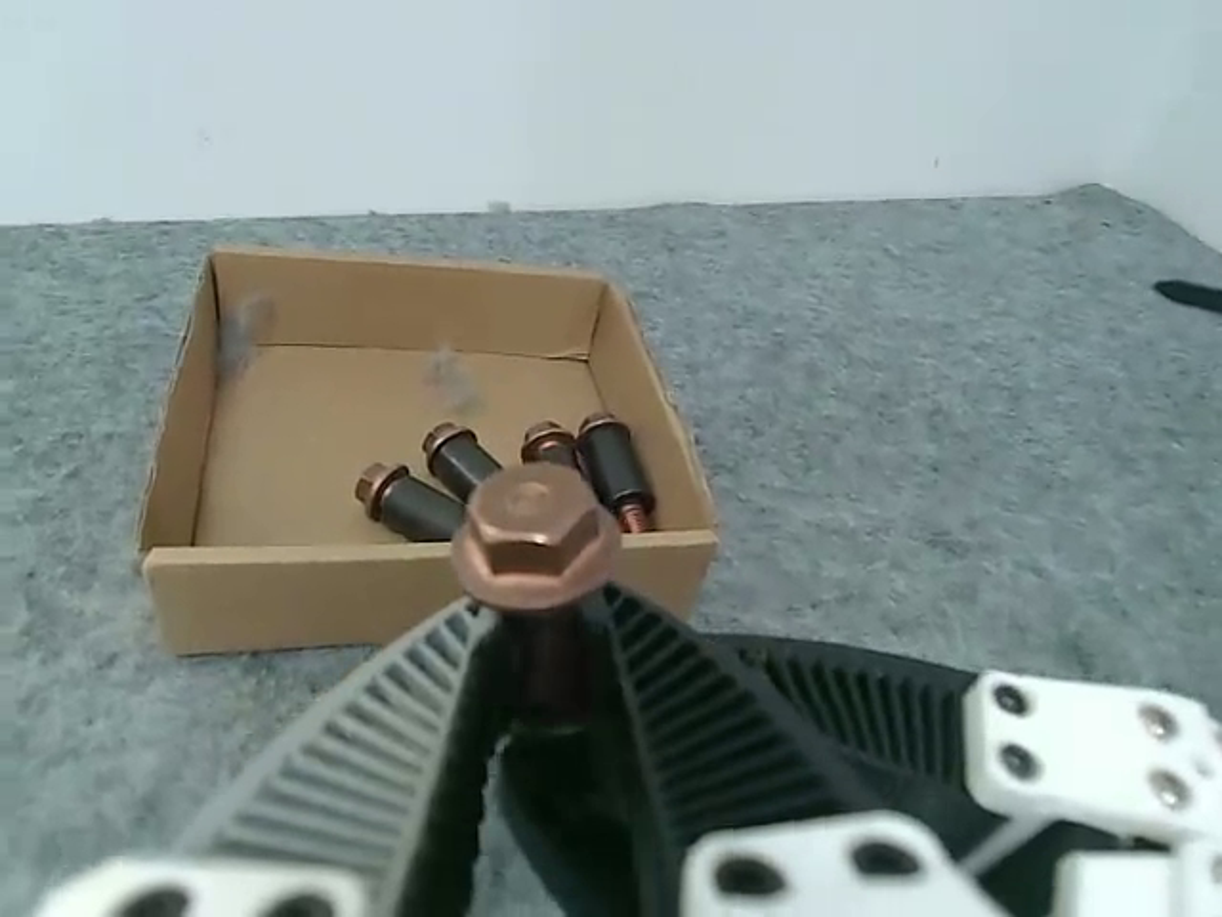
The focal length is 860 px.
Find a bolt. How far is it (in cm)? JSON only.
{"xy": [539, 532], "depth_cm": 10.9}
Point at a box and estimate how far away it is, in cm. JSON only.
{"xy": [344, 593], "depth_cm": 24.4}
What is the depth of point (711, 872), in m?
0.072
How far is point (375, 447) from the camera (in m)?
0.340
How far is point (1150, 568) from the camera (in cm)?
35.2
